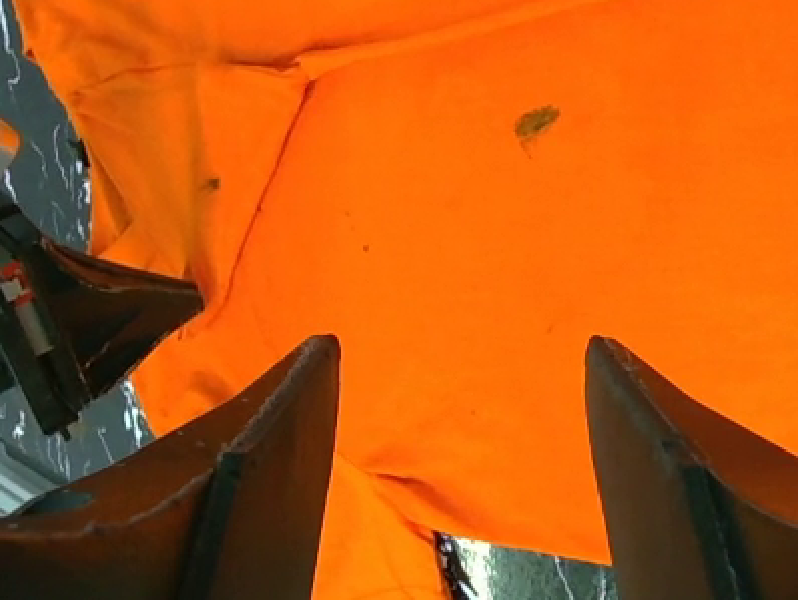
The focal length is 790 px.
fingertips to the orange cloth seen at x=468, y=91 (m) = 0.18
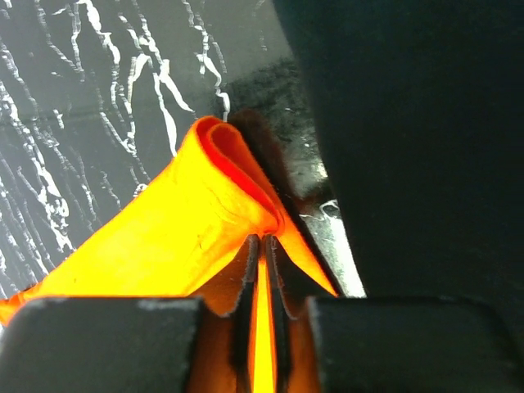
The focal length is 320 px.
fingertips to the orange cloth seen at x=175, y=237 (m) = 0.10
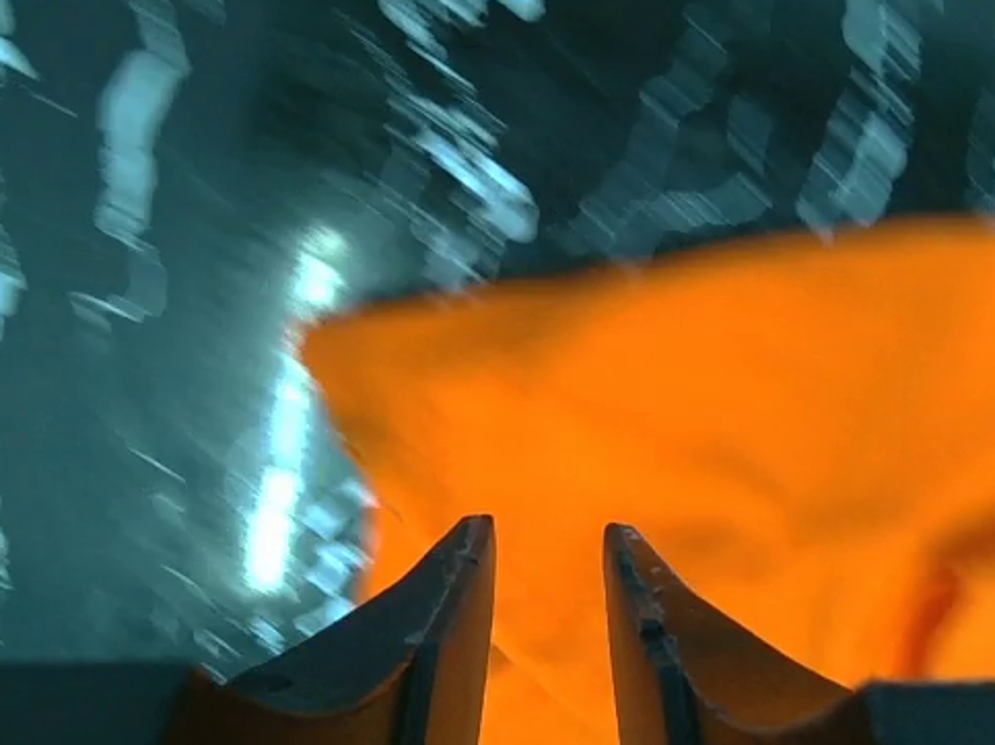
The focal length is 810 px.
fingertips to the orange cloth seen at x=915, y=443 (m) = 0.15
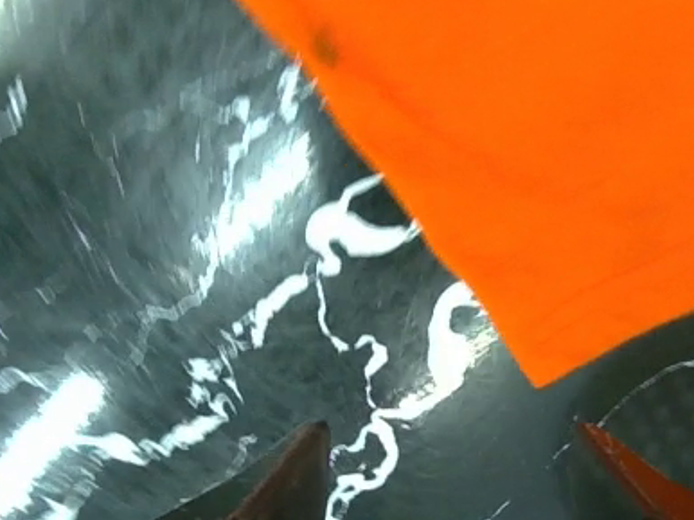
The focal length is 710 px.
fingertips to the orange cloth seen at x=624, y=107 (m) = 0.09
